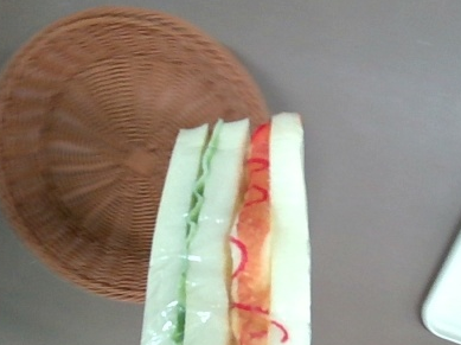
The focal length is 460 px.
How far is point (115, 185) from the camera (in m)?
0.502
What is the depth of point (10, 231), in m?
0.535
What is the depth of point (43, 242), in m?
0.488
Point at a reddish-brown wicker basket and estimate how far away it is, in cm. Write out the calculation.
Location: (91, 103)
Endpoints: (31, 248), (184, 21)
Apparent span = √((184 - 31)² + (248 - 21)²) = 274 px
Physical span ≈ 28.1 cm
Distance = focal length × physical span / apparent span = 460 × 28.1 / 274 = 47.2 cm
